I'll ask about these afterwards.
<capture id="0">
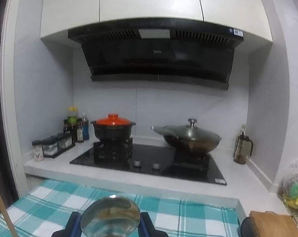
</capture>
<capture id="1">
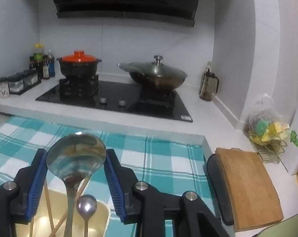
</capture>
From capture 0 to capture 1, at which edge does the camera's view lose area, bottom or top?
top

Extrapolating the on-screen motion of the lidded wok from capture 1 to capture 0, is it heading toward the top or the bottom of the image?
the bottom

